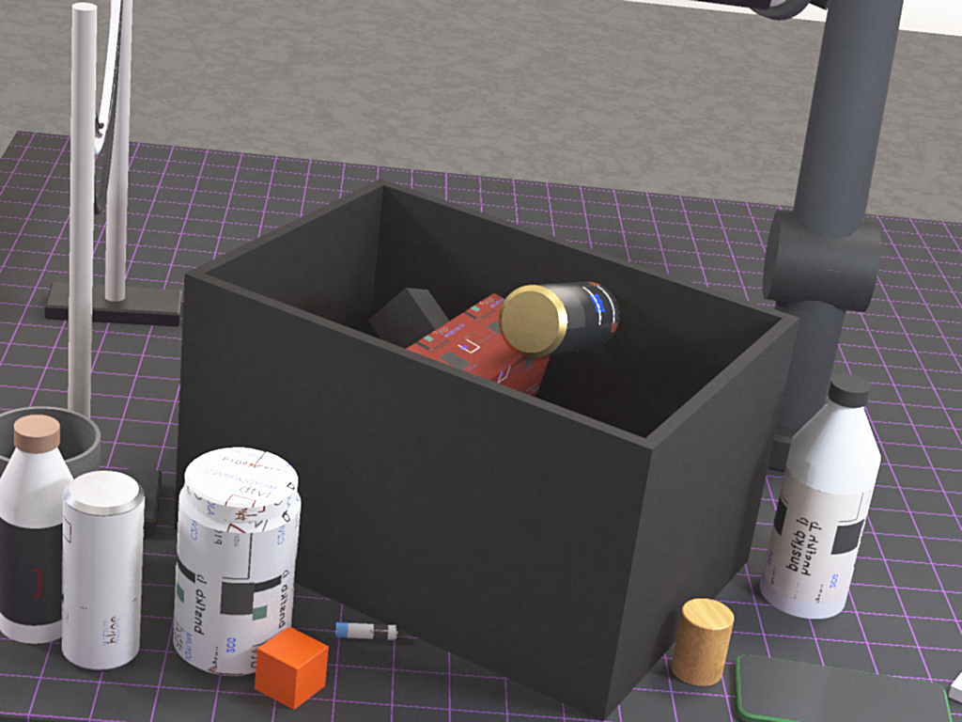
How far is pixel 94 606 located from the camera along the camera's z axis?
4.042ft

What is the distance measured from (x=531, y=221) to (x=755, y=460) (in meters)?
0.72

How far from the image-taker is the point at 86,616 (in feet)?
4.06

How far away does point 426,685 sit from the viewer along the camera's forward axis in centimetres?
128.9

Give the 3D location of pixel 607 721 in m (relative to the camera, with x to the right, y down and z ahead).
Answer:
(0.088, 0.251, 1.276)

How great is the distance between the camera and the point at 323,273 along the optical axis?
4.869 ft

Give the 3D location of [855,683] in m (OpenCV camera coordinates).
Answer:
(0.273, 0.235, 1.334)

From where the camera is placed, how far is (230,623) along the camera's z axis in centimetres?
124.6

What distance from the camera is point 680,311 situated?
1421 mm

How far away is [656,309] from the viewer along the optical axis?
1.43 metres

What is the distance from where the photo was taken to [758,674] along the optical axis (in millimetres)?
1331

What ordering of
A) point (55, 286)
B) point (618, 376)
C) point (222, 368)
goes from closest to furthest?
point (222, 368) → point (618, 376) → point (55, 286)

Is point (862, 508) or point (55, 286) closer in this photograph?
point (862, 508)

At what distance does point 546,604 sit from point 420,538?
0.344 ft

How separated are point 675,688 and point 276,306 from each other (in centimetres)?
39.7

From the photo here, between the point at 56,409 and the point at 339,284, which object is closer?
the point at 56,409

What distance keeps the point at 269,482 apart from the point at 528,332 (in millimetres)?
226
